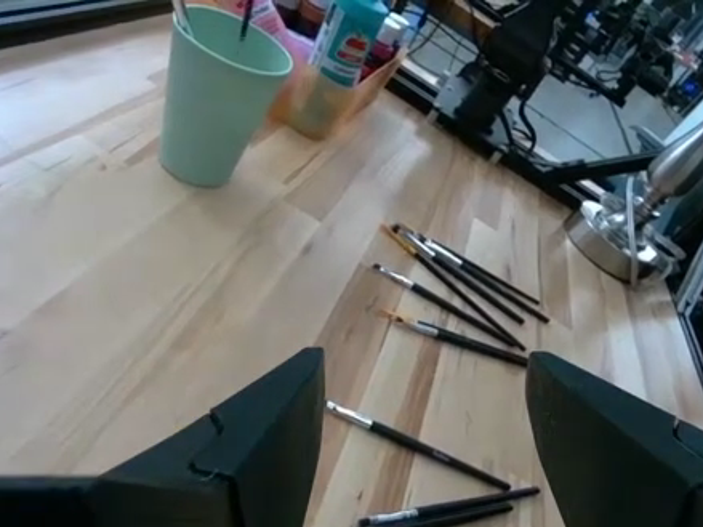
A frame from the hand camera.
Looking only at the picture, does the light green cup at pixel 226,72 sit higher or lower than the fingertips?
higher
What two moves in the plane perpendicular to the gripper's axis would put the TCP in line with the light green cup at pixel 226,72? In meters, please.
0.109 meters to the left, then 0.075 meters up
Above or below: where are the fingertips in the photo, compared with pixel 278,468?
above
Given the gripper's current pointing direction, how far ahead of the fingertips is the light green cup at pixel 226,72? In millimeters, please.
256 millimeters
